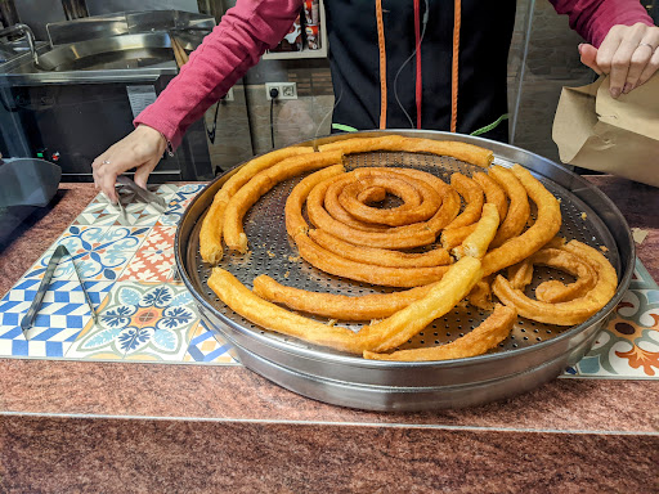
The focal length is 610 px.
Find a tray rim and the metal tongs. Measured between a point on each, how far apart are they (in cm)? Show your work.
Tray rim: at (421, 364), depth ≈ 68.4 cm
Metal tongs: at (46, 284), depth ≈ 96.9 cm
Difference in the image plane ≈ 55.9 cm
Depth difference = 96.9 − 68.4 = 28.5 cm
Straight-line distance = √(difference in the image plane² + depth difference²) = √(55.9² + 28.5²) = 62.7 cm
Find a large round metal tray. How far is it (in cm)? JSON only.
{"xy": [391, 377], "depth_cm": 70.7}
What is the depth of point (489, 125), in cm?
132.5
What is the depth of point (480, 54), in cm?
123.7
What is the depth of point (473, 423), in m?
0.74
